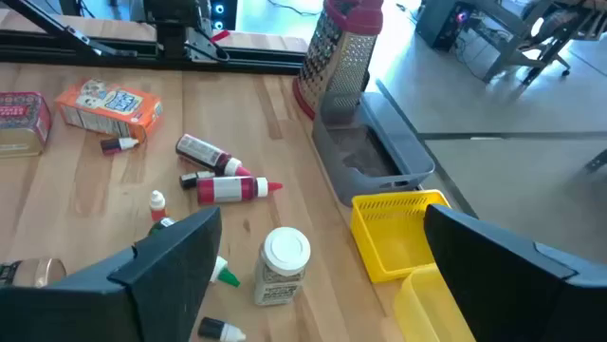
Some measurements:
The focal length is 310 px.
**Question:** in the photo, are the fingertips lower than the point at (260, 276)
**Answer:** no

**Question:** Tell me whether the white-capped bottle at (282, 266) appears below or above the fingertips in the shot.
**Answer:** below

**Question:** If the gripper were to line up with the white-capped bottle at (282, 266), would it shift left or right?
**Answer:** left

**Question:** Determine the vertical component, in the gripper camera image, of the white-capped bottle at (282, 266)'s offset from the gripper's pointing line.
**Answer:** down 12.5 cm

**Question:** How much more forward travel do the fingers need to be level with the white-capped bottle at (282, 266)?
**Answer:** 13.4 cm

